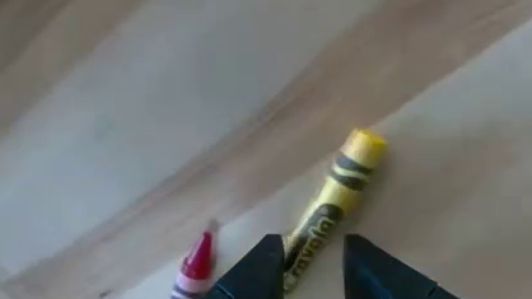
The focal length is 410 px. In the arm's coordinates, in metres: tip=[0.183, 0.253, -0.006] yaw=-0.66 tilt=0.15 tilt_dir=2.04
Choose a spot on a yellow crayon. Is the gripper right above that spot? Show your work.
Yellow crayon: pixel (340, 187)
Where the gripper would land: (318, 254)
Gap right in the picture ≈ 0.004 m
Gap up in the picture ≈ 0.019 m
Picture right, in the arm's axes = (cos(yaw), sin(yaw)) = (cos(-0.66), sin(-0.66)) = (0.790, -0.613)
Picture up, in the arm's axes = (-sin(yaw), cos(yaw)) = (0.613, 0.790)
Move = gap right · picture right + gap up · picture up = 0.004 · (0.790, -0.613) + 0.019 · (0.613, 0.790) = (0.015, 0.013) m
Goal = tip + move = (0.183, 0.253) + (0.015, 0.013) = (0.198, 0.266) m
Distance to move = √(0.015² + 0.013²) = 0.01985 m
Lined up (within 0.02 m)? 0.01985 < 0.02, so yes
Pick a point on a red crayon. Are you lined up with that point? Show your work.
Red crayon: pixel (191, 271)
Where the gripper would land: (318, 254)
Gap right in the picture ≈ -0.037 m
Gap up in the picture ≈ -0.008 m
Picture right, in the arm's axes = (cos(yaw), sin(yaw)) = (cos(-0.66), sin(-0.66)) = (0.790, -0.613)
Picture up, in the arm's axes = (-sin(yaw), cos(yaw)) = (0.613, 0.790)
Move = gap right · picture right + gap up · picture up = -0.037 · (0.790, -0.613) + (-0.008) · (0.613, 0.790) = (-0.034, 0.016) m
Goal = tip + move = (0.183, 0.253) + (-0.034, 0.016) = (0.149, 0.269) m
Distance to move = √((-0.034)² + 0.016²) = 0.038 m
Lined up (within 0.02 m)? 0.038 ≥ 0.02, so no
